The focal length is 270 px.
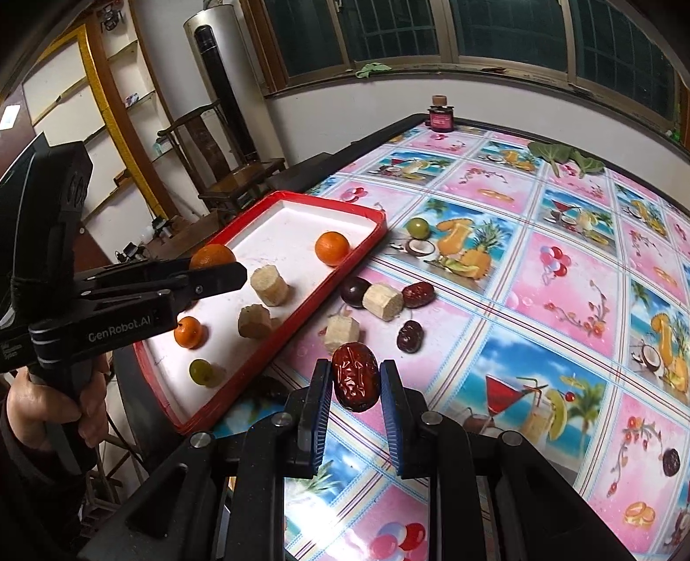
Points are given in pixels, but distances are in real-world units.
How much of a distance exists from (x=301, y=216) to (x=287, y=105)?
1816 mm

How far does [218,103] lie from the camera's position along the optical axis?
1356 mm

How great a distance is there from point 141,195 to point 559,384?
2228mm

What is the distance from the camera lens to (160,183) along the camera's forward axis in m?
1.51

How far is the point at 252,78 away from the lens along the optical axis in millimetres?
1467

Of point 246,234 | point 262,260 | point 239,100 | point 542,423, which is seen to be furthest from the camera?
point 239,100

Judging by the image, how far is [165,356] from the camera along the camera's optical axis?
10.10 inches

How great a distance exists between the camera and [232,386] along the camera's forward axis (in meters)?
0.19

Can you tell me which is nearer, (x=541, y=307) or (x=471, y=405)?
(x=471, y=405)

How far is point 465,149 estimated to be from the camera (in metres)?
0.45

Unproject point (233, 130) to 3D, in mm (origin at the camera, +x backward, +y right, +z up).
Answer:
(-1520, -760, 1027)

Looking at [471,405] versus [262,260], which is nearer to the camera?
[471,405]

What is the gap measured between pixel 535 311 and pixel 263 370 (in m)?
0.25

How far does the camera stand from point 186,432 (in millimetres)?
163

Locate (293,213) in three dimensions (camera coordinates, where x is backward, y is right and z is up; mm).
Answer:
(-394, -77, 101)

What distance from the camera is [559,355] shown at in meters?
0.17

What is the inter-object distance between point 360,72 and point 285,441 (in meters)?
1.66

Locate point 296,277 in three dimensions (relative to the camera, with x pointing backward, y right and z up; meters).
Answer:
(-0.292, -0.052, 0.003)

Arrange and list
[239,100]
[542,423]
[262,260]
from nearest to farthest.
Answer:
[542,423], [262,260], [239,100]

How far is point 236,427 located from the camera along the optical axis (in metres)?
0.19

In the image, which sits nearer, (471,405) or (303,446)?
(303,446)

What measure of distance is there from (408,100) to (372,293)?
1432mm

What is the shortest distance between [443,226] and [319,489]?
0.30 meters
